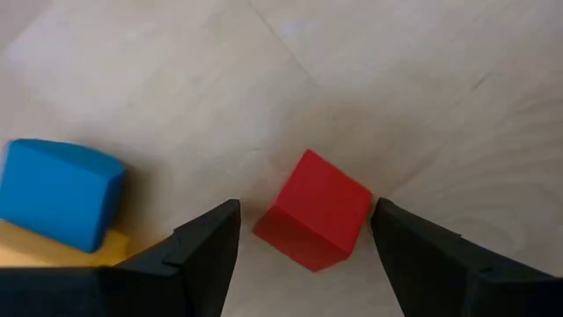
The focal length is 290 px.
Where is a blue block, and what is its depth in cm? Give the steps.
Pixel: (57, 191)
Endpoints: (42, 235), (74, 144)
Size in pixels = sqrt((74 - 42)**2 + (235 - 144)**2) = 96 px
True size ~ 3.4 cm
Depth = focal length * true size / size in pixels = 290 * 3.4 / 96 = 10.3 cm
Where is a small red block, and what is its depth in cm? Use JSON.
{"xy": [314, 211], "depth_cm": 9.5}
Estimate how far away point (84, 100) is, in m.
0.117
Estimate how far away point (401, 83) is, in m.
0.104
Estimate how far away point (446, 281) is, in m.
0.066
